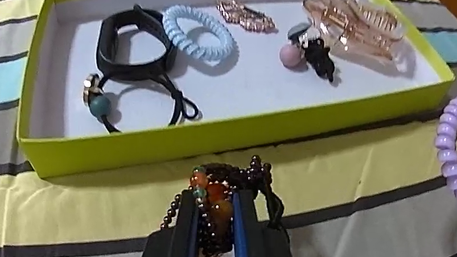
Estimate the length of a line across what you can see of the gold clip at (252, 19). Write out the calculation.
True span ≈ 5.3 cm
Edge pixels: (215, 5), (276, 29)
Span in pixels = √((276 - 215)² + (29 - 5)²) = 66 px
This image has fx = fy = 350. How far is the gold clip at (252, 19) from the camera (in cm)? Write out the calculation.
Depth = focal length × true span / span in pixels = 350 × 5.3 / 66 = 28.1 cm
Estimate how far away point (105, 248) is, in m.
0.154
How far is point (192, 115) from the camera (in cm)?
20.8
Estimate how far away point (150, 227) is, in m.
0.164
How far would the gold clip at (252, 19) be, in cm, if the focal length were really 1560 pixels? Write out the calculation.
Depth = focal length × true span / span in pixels = 1560 × 5.3 / 66 = 125.3 cm
